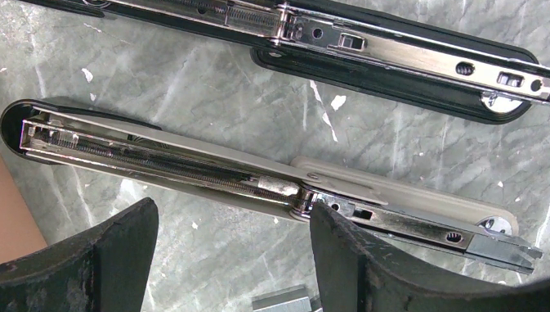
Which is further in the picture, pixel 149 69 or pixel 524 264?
pixel 524 264

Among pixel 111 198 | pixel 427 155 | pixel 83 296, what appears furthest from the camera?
pixel 427 155

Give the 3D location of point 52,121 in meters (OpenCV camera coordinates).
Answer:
(-0.104, -0.016, 0.157)

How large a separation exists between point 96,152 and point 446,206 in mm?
196

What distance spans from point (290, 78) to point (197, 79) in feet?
0.16

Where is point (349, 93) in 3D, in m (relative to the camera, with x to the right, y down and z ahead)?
(0.039, -0.033, 0.193)

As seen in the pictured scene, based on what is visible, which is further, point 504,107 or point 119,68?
point 504,107

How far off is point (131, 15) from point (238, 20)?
0.05 m

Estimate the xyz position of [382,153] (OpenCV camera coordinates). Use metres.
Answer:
(0.061, -0.001, 0.206)

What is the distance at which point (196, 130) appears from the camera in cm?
18.5

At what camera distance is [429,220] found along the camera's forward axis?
19.2 centimetres

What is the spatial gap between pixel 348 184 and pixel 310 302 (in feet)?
0.29

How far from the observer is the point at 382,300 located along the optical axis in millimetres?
72

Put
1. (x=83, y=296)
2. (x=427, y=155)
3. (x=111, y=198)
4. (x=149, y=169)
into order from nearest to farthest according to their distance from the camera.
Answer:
(x=83, y=296) → (x=149, y=169) → (x=111, y=198) → (x=427, y=155)

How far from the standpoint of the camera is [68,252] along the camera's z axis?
82 millimetres

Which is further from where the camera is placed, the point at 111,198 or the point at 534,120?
the point at 534,120

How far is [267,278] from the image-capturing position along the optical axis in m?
0.22

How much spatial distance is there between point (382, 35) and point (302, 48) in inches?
1.41

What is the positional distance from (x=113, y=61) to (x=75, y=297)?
0.416 feet

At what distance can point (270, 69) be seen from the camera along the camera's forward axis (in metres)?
0.18

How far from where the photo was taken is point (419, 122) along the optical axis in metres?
0.20

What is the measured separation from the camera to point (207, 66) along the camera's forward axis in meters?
0.18

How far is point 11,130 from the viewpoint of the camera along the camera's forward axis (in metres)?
0.16
